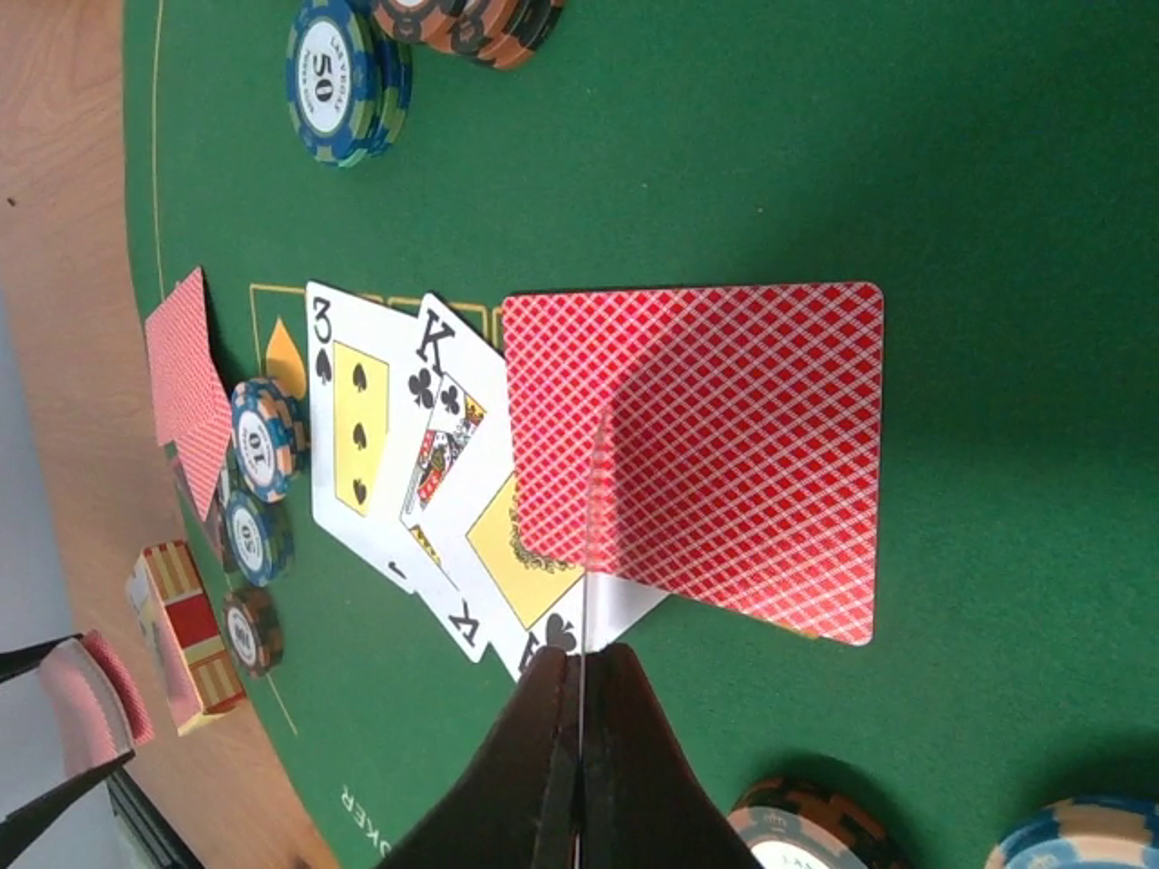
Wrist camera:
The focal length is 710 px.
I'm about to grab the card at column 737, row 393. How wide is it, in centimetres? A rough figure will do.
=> approximately 6 centimetres
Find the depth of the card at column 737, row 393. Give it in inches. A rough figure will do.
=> approximately 5 inches
